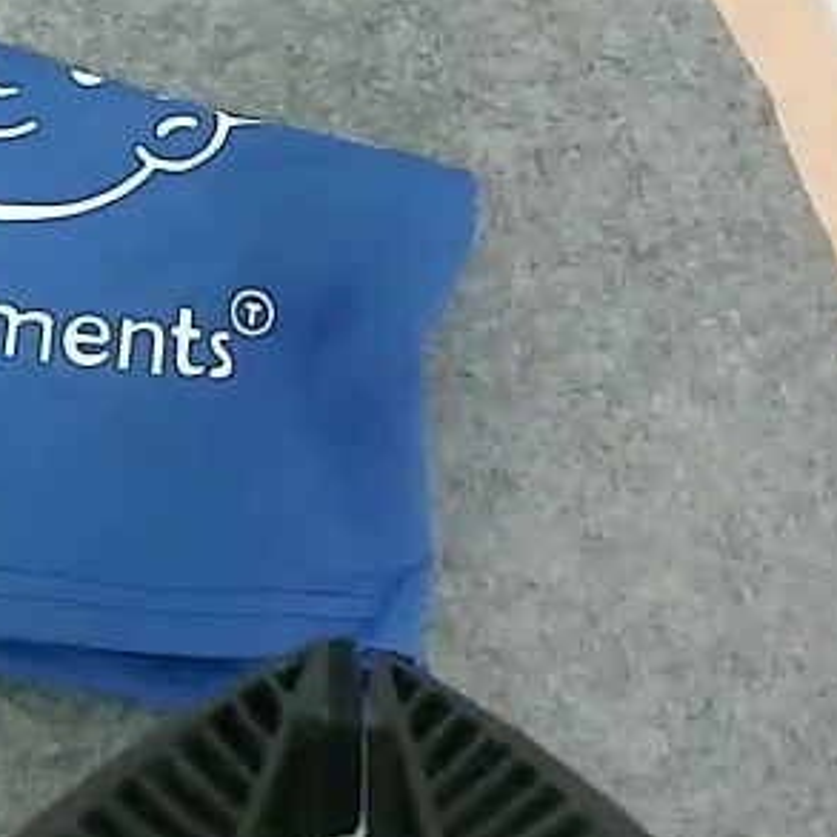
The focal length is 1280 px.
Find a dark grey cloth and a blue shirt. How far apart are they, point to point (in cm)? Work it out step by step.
Dark grey cloth: pixel (715, 581), depth ≈ 39.1 cm
Blue shirt: pixel (144, 484), depth ≈ 30.8 cm
Difference in the image plane ≈ 15.7 cm
Depth difference = 39.1 − 30.8 = 8.3 cm
Distance = √(difference in the image plane² + depth difference²) = √(15.7² + 8.3²) = 17.8 cm
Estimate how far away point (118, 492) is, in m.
0.305
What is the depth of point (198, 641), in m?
0.301
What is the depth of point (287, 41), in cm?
39.3
